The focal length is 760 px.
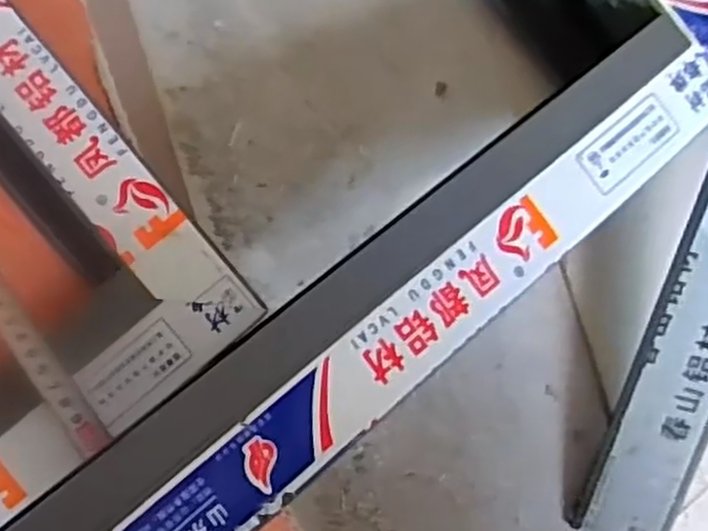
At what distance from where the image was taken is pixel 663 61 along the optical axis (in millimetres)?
483

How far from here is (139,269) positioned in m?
0.375

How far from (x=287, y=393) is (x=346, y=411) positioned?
0.094 feet

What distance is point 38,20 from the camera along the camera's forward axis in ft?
1.450

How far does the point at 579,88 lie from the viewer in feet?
1.508

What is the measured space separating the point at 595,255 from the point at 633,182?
0.107m

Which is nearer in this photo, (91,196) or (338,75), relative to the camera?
(91,196)

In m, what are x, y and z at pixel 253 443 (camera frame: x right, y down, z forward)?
(-0.043, 0.076, 0.314)

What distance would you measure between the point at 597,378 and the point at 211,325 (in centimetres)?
27.8

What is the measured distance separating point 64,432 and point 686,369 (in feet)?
1.210

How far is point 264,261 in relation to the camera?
48.4 centimetres

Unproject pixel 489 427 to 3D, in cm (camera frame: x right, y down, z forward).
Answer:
(8.4, 10.7, 51.8)

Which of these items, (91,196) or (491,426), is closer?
(91,196)

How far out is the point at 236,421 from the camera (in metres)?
0.315

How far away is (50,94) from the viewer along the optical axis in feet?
1.227

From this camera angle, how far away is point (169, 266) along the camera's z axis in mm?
379

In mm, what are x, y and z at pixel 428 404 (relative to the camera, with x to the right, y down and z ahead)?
(44, 92, 509)

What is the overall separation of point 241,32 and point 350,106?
0.086 metres

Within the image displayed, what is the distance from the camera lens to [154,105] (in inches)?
18.66

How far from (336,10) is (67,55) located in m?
0.179
